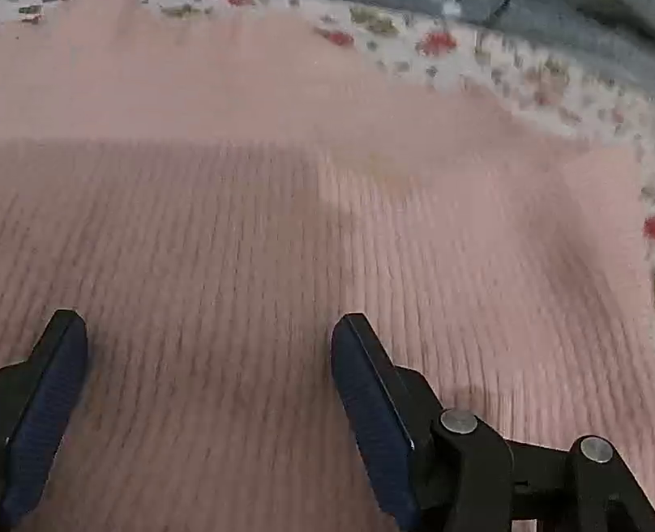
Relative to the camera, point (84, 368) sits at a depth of 10.3 cm.
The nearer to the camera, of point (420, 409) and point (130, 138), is point (420, 409).
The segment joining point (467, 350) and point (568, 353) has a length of 3.3 cm.
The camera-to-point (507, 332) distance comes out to 13.7 cm.
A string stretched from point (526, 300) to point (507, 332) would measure 1.4 cm.
